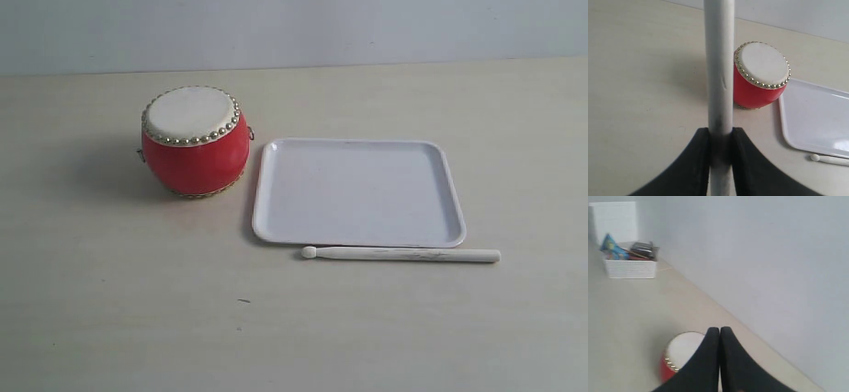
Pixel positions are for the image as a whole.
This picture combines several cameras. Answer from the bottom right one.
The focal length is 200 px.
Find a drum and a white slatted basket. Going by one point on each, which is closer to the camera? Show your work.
Drum: at (679, 355), depth ≈ 44.8 cm
White slatted basket: at (629, 269), depth ≈ 87.8 cm
Depths: 44.8 < 87.8
Closer to the camera: drum
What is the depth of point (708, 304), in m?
0.810
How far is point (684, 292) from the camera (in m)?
0.857
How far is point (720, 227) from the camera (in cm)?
65.4
